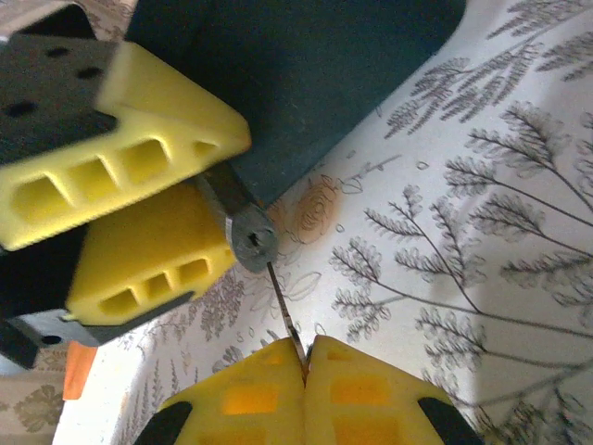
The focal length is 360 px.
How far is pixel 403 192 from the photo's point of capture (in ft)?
0.373

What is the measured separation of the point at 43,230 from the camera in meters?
0.072

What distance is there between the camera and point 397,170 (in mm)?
118

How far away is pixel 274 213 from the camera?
17.7 centimetres

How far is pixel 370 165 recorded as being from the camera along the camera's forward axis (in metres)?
0.130

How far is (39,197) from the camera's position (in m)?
0.072

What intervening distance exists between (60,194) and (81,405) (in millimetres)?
466

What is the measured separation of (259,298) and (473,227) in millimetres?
102

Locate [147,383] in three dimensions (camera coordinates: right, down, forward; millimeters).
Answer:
(-108, 115, 256)

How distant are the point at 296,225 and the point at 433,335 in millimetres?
80

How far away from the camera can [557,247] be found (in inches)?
2.93

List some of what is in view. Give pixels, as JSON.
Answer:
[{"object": "key", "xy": [285, 311]}, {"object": "padlock", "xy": [248, 236]}]

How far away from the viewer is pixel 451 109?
0.108 meters

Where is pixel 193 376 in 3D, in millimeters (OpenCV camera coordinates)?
(-58, 85, 198)

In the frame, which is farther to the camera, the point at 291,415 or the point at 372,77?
the point at 372,77

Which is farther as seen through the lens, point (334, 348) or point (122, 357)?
point (122, 357)

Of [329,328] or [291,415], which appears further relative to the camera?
[329,328]

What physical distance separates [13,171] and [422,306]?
95 mm
